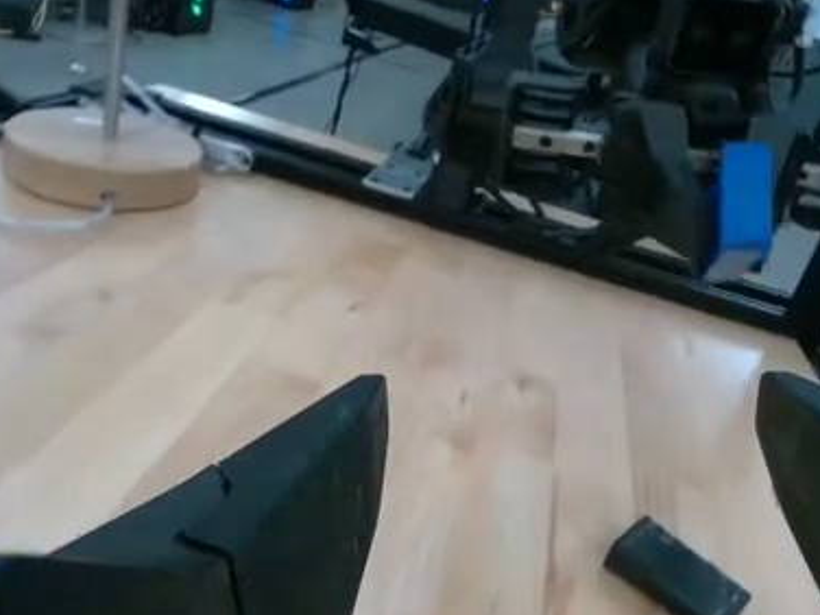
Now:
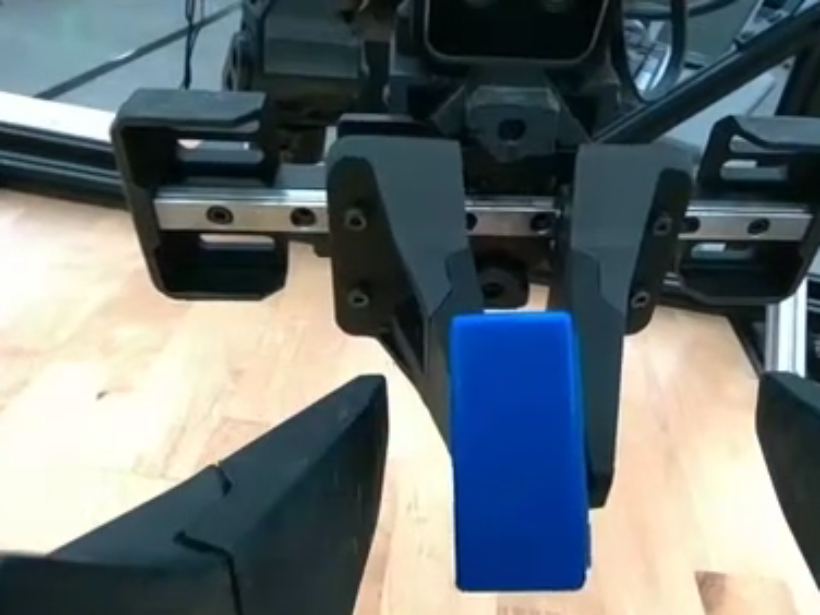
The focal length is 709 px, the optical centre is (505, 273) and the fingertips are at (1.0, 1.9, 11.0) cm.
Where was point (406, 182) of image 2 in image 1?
[660, 123]
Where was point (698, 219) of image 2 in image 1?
[808, 172]
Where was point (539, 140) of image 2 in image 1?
[725, 114]
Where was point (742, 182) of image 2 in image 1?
out of view
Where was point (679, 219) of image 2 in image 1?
[799, 168]
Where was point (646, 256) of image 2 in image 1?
[782, 182]
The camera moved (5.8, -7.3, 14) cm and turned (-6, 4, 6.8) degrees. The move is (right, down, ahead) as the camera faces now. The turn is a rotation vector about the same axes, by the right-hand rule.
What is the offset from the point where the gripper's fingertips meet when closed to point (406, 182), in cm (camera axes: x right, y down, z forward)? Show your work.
In image 1: (660, 123)
Lens distortion: small
Without the rotation = (660, 123) rotated by (6, -4, -6.8) degrees = (589, 31)
Shift in x = 589 − 406 = 183 px
Pixels from centre = 589 − 505 = 84 px
Depth = (focal length × move right − pixels from centre × move ahead) ÷ shift = (709 × 5.8 − 84 × 14) ÷ 183 = (4112.2 − 1176) ÷ 183 = 2936.2 ÷ 183 = 16.0 cm
Right of the camera = (x − centre x) × depth ÷ focal length = (406 − 505) × 16.0 ÷ 709 = -2.2 cm
Down from the camera = (y − centre y) × depth ÷ focal length = (182 − 273) × 16.0 ÷ 709 = -2.1 cm
From the fingertips = (right, down, depth) − fingertips = (-2.2, -2.1, 16.0) − (1.0, 1.9, 11.0) = (-3.2, -4.0, 5.0) cm
If I closed now, would that point be between the fingertips? no
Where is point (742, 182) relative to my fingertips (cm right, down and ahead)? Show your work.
In image 1: out of view, so can't triangulate
Depth ≈ 19.0 cm
Right of the camera = (x − centre x) × depth ÷ focal length = (742 − 505) × 19.0 ÷ 709 = 6.4 cm
Down from the camera = (y − centre y) × depth ÷ focal length = (182 − 273) × 19.0 ÷ 709 = -2.4 cm
From the fingertips = (right, down, depth) − fingertips = (6.4, -2.4, 19.0) − (1.0, 1.9, 11.0) = (5.4, -4.3, 8.0) cm
If I closed now, would that point be between the fingertips? no
